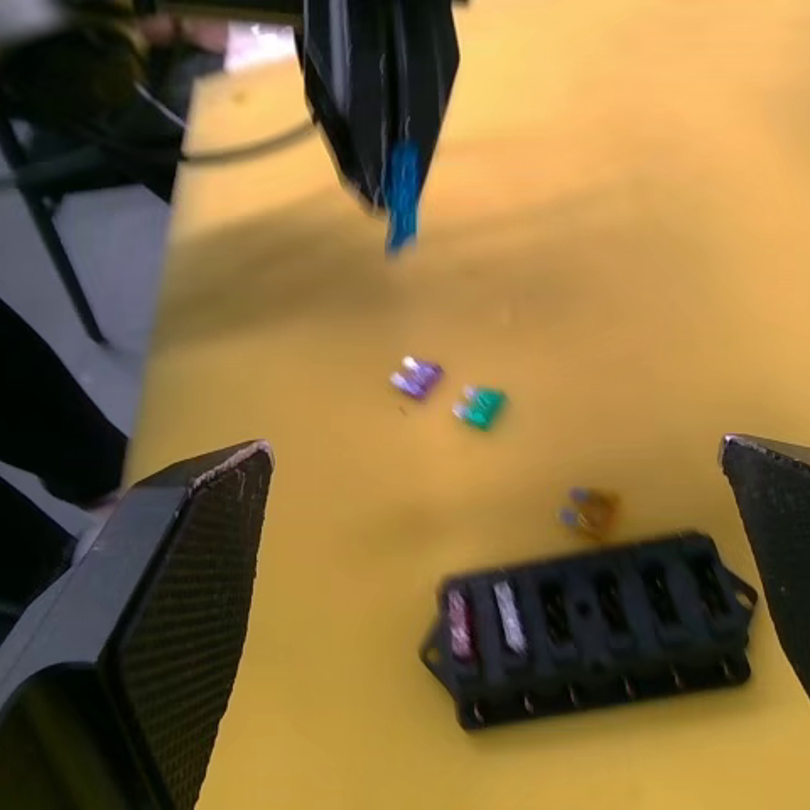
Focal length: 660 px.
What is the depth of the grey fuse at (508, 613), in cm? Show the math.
True size: about 2.2 cm
Opposite edges: (501, 581), (518, 653)
Apparent size = sqrt((518 - 501)^2 + (653 - 581)^2) = 74 px
Depth = focal length * true size / apparent size = 660 * 2.2 / 74 = 19.6 cm
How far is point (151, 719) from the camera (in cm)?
6.2
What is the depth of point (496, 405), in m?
0.273
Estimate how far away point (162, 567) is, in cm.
6.5
